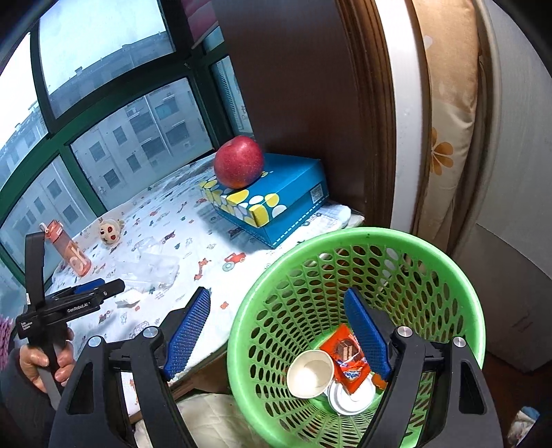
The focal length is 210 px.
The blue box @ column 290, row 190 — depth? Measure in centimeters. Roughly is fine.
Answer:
32 centimeters from the camera.
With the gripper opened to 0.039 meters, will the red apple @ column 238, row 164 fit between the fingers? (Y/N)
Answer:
N
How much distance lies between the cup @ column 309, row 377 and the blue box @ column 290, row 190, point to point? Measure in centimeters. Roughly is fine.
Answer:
That's roughly 28 centimeters.
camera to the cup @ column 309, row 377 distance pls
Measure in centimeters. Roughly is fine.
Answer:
About 26 centimeters from the camera.
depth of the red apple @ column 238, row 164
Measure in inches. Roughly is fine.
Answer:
12 inches or so.
